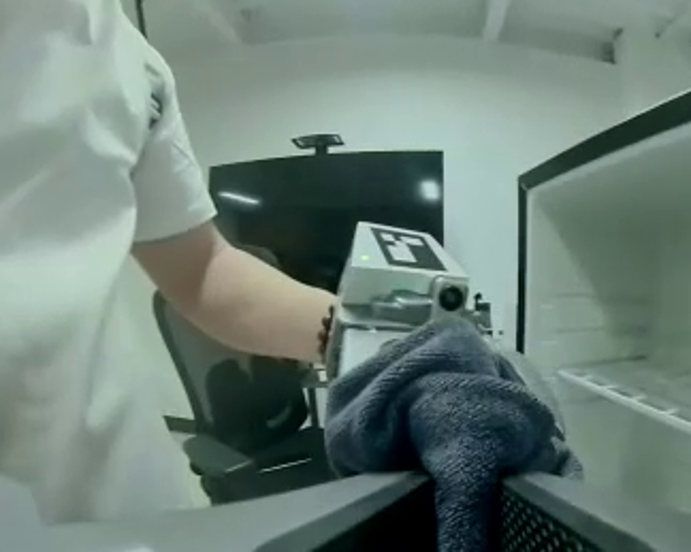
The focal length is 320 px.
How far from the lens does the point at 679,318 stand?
9.61 inches

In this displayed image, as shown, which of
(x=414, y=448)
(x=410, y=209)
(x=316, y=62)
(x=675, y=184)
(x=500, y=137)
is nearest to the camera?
(x=414, y=448)

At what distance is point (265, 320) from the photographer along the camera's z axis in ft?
1.071

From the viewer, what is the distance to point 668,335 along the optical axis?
257 millimetres

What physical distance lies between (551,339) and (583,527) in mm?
291

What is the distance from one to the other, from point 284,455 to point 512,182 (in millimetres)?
1793

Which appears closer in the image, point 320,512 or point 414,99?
point 320,512

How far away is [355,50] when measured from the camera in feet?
6.628

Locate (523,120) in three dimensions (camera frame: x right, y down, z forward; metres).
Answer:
(1.025, -1.014, 1.705)

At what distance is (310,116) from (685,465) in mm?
2341

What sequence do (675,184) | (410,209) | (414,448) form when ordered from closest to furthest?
(414,448) < (675,184) < (410,209)

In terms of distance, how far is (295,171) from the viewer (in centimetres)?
168.6

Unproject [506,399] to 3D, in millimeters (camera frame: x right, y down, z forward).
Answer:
(48, 39, 86)

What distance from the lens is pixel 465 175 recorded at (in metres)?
1.788

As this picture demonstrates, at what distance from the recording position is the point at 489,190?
1745mm

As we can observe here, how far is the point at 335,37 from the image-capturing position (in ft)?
6.775

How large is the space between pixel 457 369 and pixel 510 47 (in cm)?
249.3

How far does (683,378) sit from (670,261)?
159mm

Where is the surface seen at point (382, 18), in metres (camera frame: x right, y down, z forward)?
(0.117, -1.752, 1.947)

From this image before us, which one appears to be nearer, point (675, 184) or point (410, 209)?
point (675, 184)

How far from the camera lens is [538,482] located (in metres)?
0.070

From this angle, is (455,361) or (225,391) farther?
(225,391)

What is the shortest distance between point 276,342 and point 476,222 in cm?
169.0
